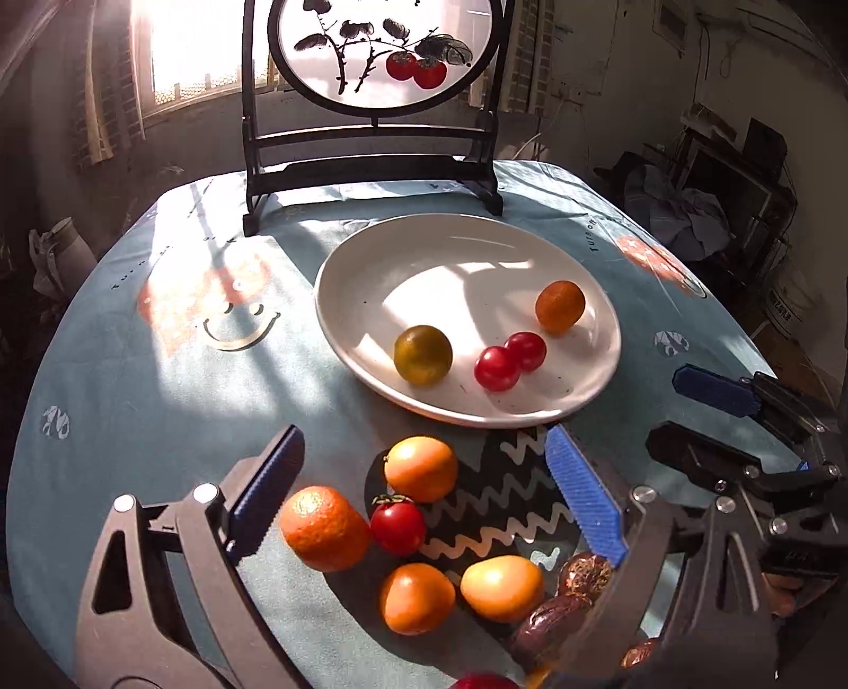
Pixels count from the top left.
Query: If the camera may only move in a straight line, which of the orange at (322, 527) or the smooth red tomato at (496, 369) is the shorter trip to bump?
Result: the orange
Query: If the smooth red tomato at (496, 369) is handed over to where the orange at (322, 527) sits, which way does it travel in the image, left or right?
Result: left
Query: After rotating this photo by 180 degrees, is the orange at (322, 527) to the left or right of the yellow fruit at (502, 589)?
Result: right
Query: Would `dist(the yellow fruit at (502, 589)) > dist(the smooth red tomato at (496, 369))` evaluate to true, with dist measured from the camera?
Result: no
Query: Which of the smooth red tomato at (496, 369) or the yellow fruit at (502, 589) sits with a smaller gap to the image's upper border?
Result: the smooth red tomato
